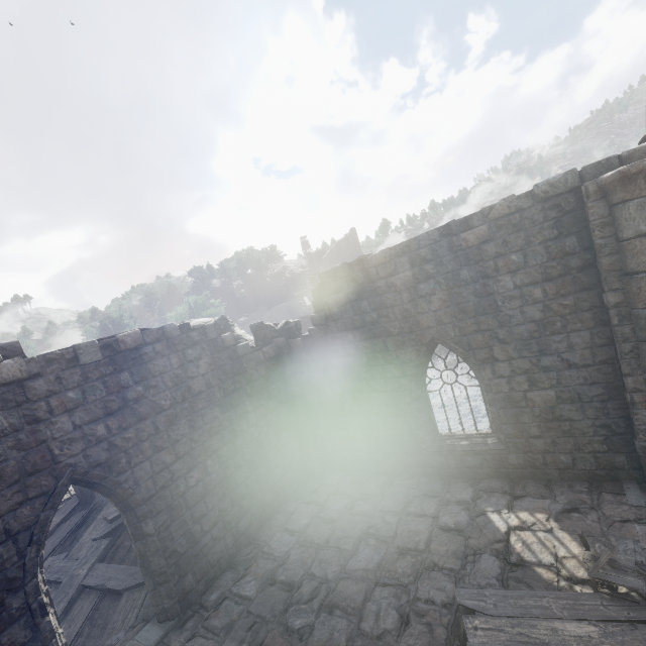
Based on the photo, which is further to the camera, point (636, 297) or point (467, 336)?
point (467, 336)

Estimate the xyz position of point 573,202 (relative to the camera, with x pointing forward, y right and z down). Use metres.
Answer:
(6.59, 5.12, -2.46)

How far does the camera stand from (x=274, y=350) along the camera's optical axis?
1130 cm

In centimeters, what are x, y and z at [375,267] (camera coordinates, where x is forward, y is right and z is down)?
(909, 149, -155)

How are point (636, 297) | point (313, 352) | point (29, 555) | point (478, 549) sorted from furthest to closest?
point (313, 352) > point (478, 549) > point (636, 297) > point (29, 555)

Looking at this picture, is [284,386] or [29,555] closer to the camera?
[29,555]

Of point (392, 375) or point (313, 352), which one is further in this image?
point (313, 352)

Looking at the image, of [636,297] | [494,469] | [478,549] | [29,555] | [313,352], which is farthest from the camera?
[313,352]

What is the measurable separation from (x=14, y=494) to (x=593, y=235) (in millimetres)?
11642

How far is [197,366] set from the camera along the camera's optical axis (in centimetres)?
895

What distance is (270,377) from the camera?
11.1 meters

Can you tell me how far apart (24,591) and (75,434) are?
2.50 m

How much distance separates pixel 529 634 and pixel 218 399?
7.86 metres

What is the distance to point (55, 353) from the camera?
6484 millimetres

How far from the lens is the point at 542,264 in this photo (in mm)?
7145

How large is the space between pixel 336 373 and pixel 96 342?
6648 mm

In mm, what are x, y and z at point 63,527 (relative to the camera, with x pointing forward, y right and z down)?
(11805, -9499, 7470)

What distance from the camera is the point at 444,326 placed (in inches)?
334

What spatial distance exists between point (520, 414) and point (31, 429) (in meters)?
10.5

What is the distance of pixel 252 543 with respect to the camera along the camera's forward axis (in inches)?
356

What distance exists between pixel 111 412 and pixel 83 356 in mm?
1334

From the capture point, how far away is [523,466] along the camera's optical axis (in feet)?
27.3

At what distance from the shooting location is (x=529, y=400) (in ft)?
25.8
